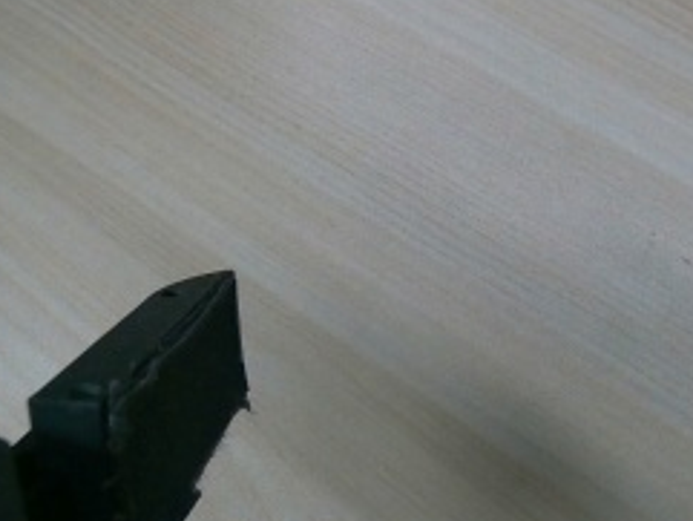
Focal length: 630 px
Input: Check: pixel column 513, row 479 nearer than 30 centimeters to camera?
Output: Yes.
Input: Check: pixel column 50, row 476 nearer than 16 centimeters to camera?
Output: Yes.
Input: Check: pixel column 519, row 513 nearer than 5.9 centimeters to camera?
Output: No.
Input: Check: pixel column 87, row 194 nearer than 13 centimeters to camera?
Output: No.
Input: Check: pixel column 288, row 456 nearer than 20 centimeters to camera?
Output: Yes.
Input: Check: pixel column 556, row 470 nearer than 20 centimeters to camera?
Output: Yes.
